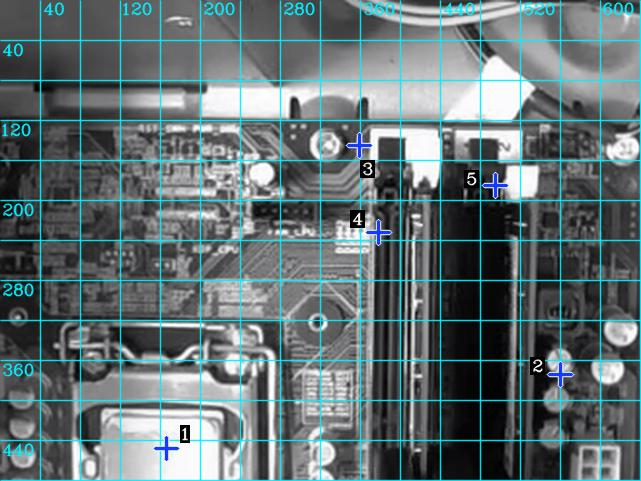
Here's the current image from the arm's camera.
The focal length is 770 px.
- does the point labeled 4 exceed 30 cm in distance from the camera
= no
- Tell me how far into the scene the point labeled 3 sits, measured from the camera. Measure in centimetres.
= 18.8
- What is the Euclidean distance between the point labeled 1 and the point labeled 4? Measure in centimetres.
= 7.7
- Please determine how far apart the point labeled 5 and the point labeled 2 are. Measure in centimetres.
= 4.9
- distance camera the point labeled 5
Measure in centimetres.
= 16.7
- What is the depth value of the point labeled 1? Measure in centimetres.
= 19.1
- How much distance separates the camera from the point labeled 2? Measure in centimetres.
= 18.0
